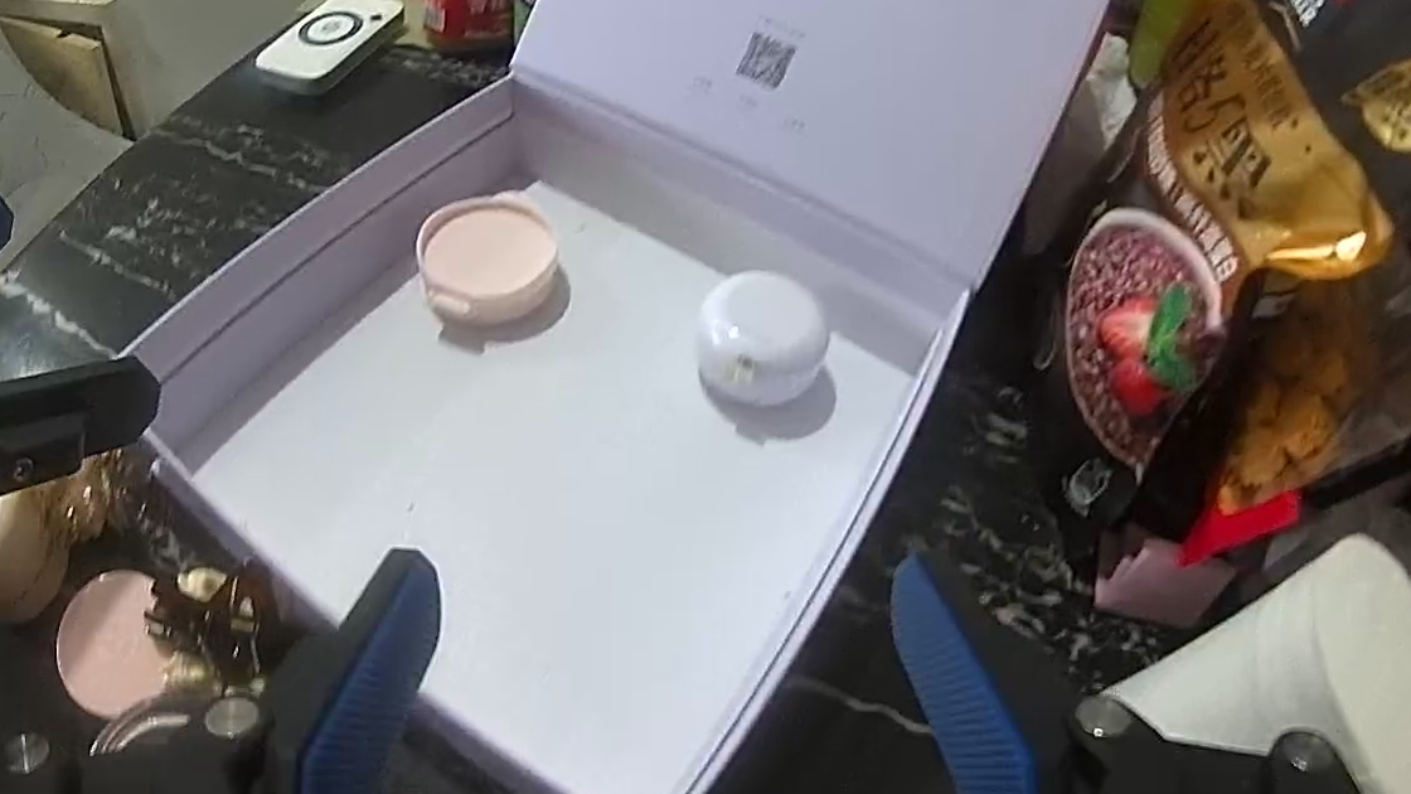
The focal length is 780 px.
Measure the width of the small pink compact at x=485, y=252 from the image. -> 2.2 inches
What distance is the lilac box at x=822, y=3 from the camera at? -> 10.8 inches
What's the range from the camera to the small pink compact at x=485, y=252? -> 12.2 inches
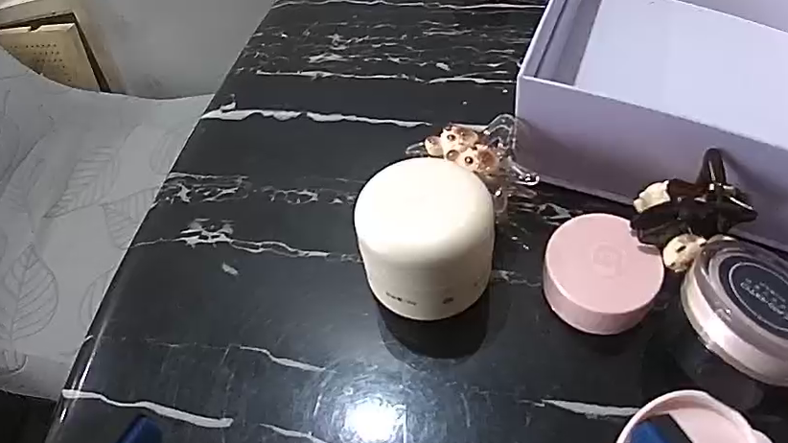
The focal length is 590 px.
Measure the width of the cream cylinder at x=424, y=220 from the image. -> 2.0 inches
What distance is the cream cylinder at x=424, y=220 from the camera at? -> 8.5 inches
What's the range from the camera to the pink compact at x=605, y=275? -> 8.8 inches
